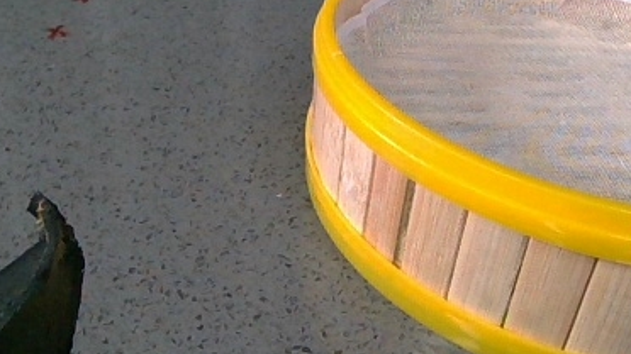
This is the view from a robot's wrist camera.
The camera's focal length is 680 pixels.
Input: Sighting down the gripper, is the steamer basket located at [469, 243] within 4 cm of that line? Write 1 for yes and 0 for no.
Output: 0
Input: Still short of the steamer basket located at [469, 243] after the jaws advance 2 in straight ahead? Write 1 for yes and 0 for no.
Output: 1
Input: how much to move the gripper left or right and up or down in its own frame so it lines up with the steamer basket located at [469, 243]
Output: 4.0 cm right / 6.5 cm down
